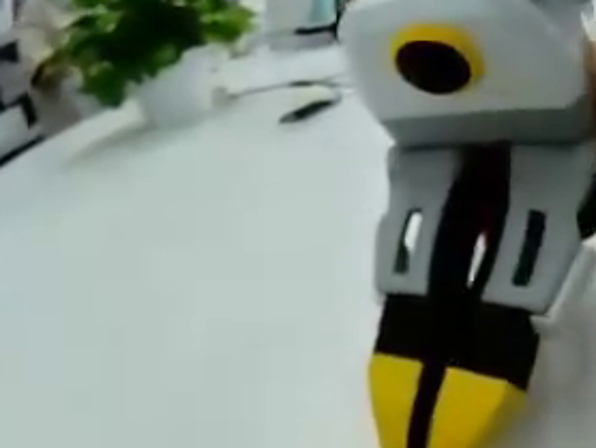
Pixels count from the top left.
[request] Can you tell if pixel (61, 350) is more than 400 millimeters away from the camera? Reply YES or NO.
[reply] NO.
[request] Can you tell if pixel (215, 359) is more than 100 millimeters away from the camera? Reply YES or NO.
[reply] YES.
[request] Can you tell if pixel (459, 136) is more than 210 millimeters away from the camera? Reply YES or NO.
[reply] NO.
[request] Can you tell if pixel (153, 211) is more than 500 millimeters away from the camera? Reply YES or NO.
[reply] NO.
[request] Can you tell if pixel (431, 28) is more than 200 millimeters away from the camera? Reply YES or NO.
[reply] NO.
